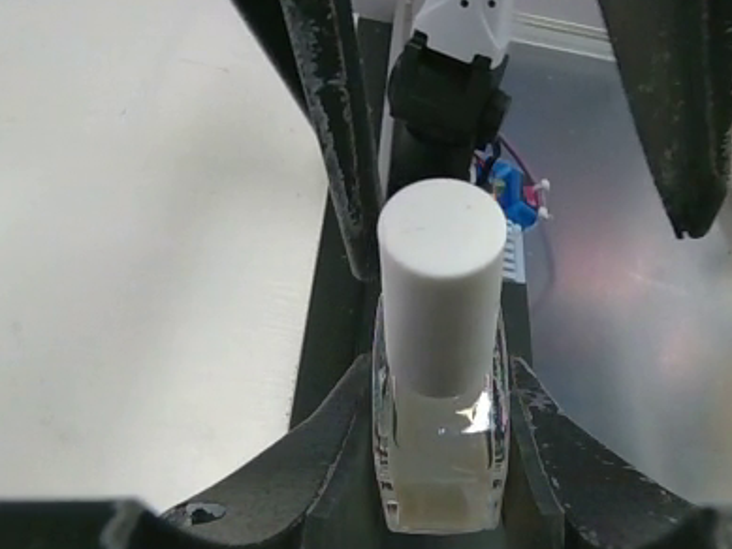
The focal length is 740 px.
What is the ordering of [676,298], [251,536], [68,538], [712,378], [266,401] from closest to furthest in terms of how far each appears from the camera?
[68,538] → [251,536] → [266,401] → [712,378] → [676,298]

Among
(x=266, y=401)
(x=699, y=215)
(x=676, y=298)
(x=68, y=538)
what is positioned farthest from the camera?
(x=676, y=298)

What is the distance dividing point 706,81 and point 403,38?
72.3 cm

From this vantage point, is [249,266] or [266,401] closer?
[266,401]

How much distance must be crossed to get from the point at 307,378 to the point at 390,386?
0.396 meters

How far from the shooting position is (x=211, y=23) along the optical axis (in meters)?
0.748

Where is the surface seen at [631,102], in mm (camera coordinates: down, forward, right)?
(-30, 123, 46)

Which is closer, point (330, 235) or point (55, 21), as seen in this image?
point (330, 235)

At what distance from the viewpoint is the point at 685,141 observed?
0.104 meters

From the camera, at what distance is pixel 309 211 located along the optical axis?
0.610m

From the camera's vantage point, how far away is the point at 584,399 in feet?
1.733

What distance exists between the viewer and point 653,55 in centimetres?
11.0

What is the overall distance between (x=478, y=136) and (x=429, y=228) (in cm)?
46.6

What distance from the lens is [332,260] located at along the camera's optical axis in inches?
22.88

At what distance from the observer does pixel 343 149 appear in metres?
0.116

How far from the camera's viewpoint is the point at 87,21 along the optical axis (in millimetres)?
723

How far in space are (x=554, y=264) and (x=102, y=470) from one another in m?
0.371

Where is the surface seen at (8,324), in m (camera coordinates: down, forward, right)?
(0.033, 0.513, -0.234)

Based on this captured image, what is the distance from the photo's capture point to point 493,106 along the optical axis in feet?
1.766

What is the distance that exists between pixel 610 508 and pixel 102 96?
0.662 meters

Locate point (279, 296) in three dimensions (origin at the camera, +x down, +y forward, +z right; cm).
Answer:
(1.6, 55.4, -6.2)

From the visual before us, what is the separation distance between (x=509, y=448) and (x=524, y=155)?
613 millimetres
